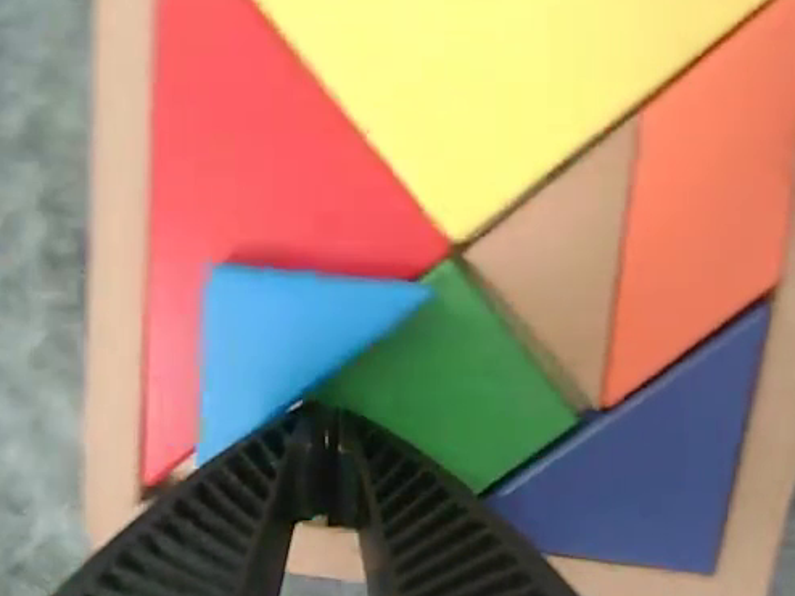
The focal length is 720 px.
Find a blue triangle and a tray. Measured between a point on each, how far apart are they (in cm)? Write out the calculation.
Blue triangle: at (274, 342), depth ≈ 12.8 cm
Tray: at (113, 248), depth ≈ 13.3 cm
Offset across the image ≈ 3.4 cm
Depth offset = 13.3 − 12.8 = 0.5 cm
Straight-line distance = √(offset across the image² + depth offset²) = √(3.4² + 0.5²) = 3.4 cm
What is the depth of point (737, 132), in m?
0.123
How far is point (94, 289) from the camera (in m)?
0.134
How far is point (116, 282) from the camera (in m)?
0.134
